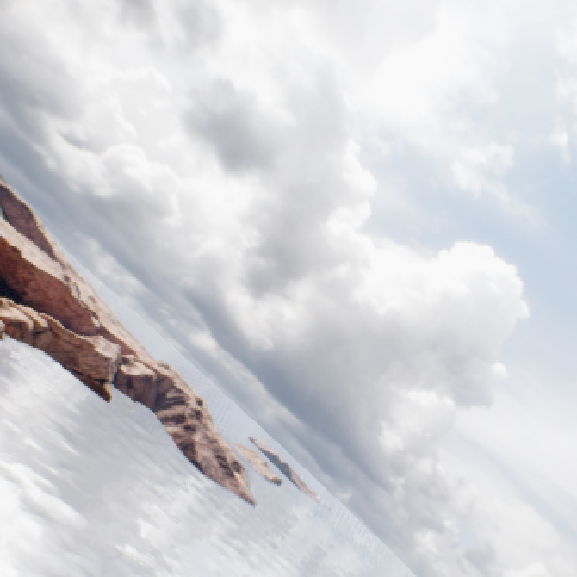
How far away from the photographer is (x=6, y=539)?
49551mm

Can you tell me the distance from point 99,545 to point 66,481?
11840 mm

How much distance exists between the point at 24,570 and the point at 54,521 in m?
11.8

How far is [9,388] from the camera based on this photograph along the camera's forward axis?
85050mm

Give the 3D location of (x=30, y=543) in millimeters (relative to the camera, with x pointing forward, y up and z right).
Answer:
(51794, -23701, -23069)

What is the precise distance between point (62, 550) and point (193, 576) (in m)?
24.4

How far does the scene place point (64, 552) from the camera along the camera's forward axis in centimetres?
5473

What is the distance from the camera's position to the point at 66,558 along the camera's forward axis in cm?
5380

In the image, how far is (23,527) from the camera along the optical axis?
175 feet

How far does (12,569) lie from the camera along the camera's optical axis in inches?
1827

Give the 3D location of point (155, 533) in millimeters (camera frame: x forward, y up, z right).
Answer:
(76968, -34734, -17965)

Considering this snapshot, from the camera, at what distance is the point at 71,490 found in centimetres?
6910

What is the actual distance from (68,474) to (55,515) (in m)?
12.8

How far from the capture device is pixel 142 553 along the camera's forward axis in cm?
6749

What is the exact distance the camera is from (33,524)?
181 ft

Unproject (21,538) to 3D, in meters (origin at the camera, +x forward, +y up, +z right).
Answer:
(51.57, -23.07, -23.66)
